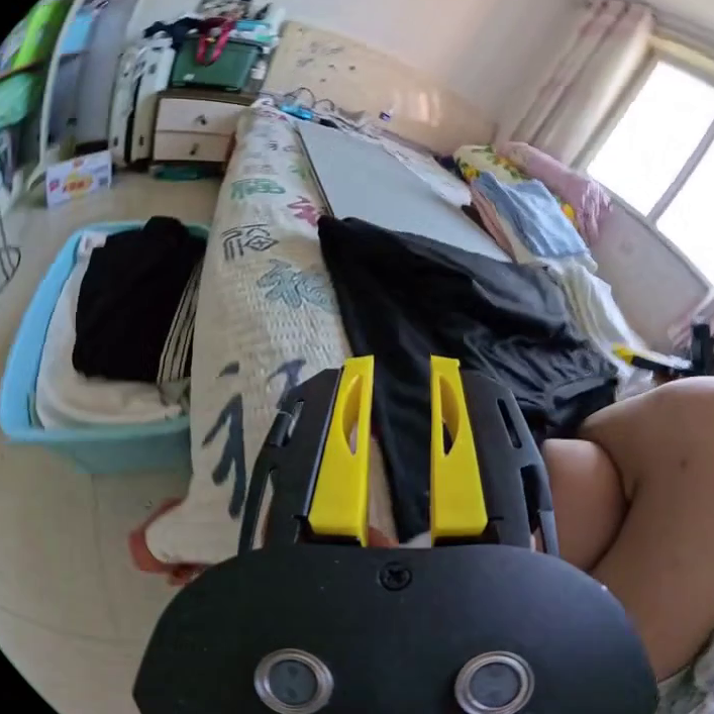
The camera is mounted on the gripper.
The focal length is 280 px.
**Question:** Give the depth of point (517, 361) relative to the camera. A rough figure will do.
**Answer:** About 33 centimetres from the camera.

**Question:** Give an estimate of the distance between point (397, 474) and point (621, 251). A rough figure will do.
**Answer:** It's about 244 centimetres.

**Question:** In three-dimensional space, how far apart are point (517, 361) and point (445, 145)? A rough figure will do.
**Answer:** 297 centimetres or so.

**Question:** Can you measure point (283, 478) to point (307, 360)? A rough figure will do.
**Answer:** About 17 centimetres.

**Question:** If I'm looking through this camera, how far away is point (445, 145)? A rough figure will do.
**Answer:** It's about 229 centimetres away.

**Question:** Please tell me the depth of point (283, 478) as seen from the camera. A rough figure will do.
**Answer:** Depth: 7 centimetres.

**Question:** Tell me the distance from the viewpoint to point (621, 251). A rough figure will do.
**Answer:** The depth is 142 centimetres.

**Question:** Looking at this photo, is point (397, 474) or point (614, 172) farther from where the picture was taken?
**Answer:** My answer is point (614, 172).

